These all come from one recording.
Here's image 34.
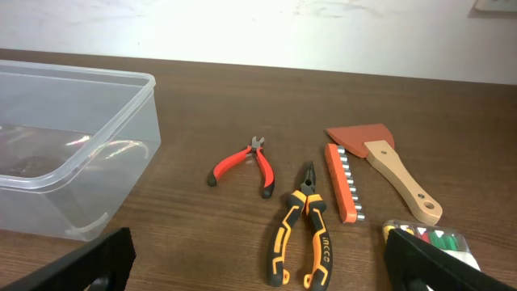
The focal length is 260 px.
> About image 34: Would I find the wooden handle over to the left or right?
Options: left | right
right
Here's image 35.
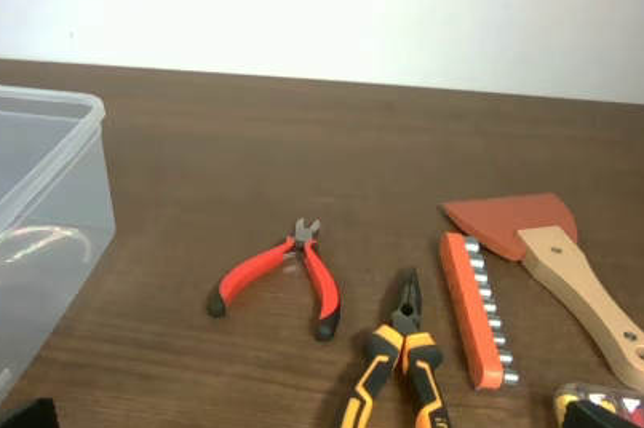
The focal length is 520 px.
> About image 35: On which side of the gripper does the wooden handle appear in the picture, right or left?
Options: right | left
right
